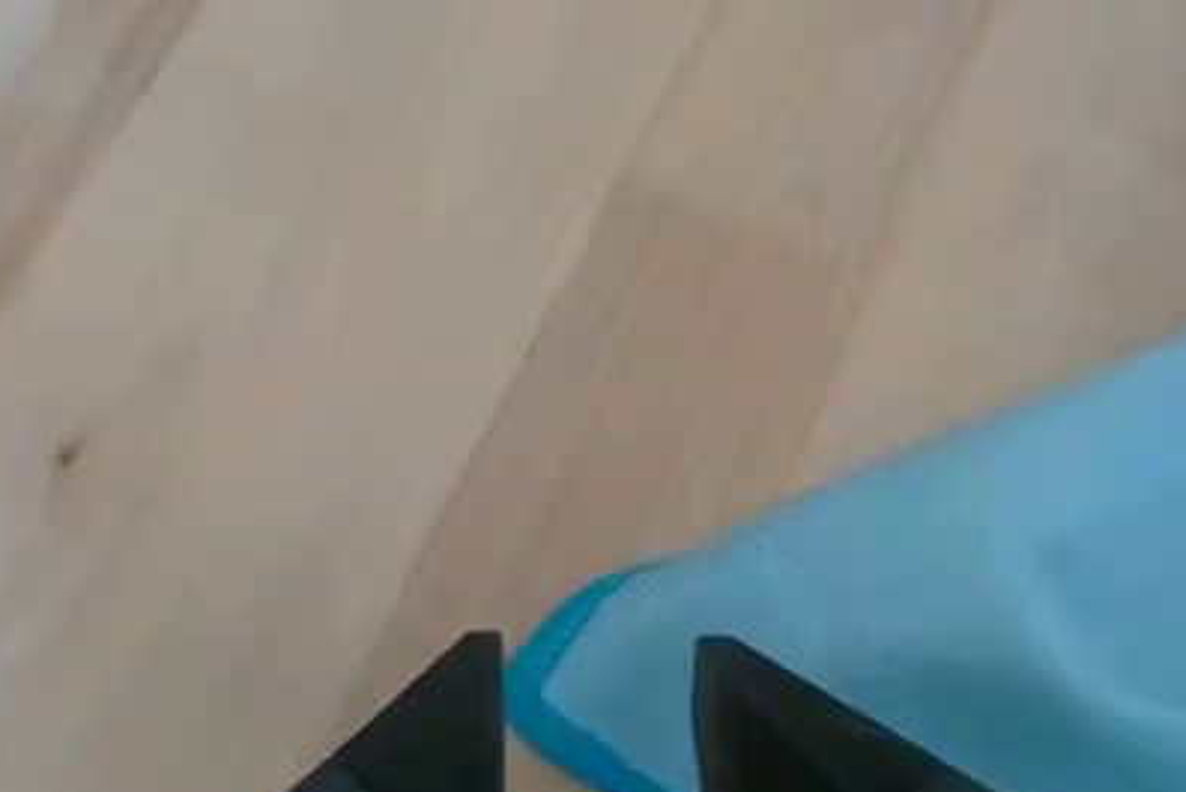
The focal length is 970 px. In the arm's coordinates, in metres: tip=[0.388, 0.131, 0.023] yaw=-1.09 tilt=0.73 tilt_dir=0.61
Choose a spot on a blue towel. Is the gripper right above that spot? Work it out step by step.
Blue towel: pixel (1121, 593)
Going straight down, the gripper lands at: (599, 752)
Error right in the picture ≈ 0.075 m
Error up in the picture ≈ 0.020 m
Picture right, in the arm's axes = (cos(yaw), sin(yaw)) = (cos(-1.09), sin(-1.09)) = (0.462, -0.887)
Picture up, in the arm's axes = (-sin(yaw), cos(yaw)) = (0.887, 0.462)
Move = error right * picture right + error up * picture up = 0.075 * (0.462, -0.887) + 0.020 * (0.887, 0.462) = (0.052, -0.057) m
Target = tip + move = (0.388, 0.131) + (0.052, -0.057) = (0.440, 0.074) m
Length of the move = sqrt(0.052^2 + (-0.057)^2) = 0.077 m
Lined up (within 0.02 m)? 0.077 >= 0.02, so no
